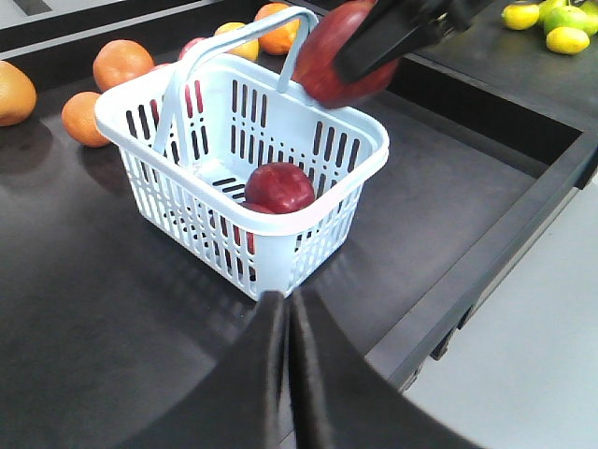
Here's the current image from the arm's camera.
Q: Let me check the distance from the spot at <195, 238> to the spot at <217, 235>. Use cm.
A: 6.0 cm
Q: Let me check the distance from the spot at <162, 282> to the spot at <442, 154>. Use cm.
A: 44.3 cm
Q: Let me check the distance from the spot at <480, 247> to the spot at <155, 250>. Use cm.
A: 34.7 cm
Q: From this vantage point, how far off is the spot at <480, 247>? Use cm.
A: 44.8 cm
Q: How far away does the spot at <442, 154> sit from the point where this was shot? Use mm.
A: 690 mm
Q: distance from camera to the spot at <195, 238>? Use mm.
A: 489 mm
